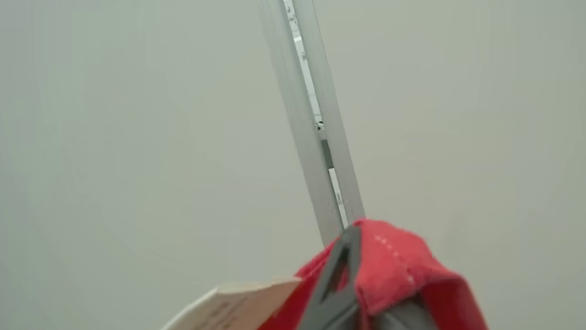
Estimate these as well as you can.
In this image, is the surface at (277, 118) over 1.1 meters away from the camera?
No.
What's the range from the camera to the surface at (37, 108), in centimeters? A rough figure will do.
Looks like 86 centimeters.
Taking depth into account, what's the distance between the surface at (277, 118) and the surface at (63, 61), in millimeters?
It's about 425 millimeters.
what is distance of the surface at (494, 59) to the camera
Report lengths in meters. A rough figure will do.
The camera is 0.52 meters from the surface at (494, 59).
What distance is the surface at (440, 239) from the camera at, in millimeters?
Approximately 571 millimeters.
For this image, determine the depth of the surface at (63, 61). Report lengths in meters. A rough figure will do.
I'd say 0.81 meters.
